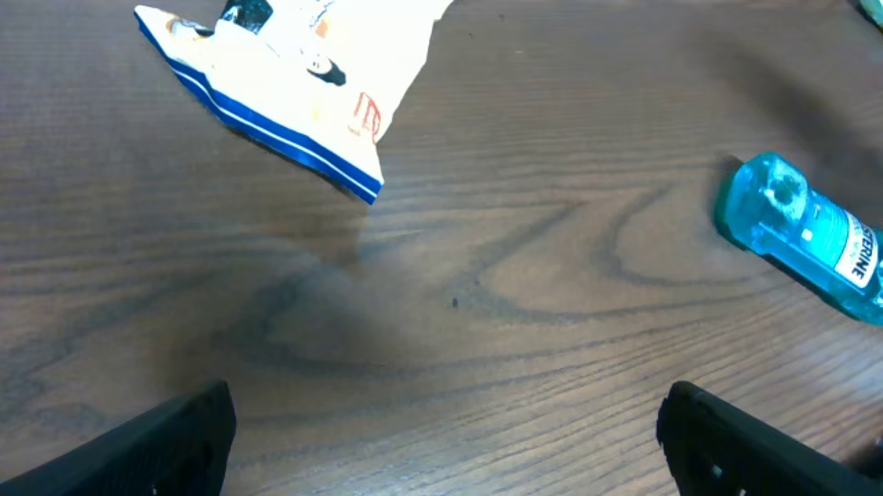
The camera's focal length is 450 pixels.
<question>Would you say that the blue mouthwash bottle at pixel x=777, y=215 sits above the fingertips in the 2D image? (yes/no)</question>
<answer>Yes</answer>
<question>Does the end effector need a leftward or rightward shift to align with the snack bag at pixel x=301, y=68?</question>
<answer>Left</answer>
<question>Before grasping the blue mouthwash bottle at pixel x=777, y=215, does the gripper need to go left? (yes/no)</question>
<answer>No</answer>
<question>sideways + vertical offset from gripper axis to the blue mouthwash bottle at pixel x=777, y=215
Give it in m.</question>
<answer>Right: 0.22 meters, down: 0.04 meters</answer>
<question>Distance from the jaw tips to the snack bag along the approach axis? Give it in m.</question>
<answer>0.13 meters</answer>
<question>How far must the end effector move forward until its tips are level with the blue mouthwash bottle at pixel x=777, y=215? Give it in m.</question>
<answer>0.20 meters</answer>
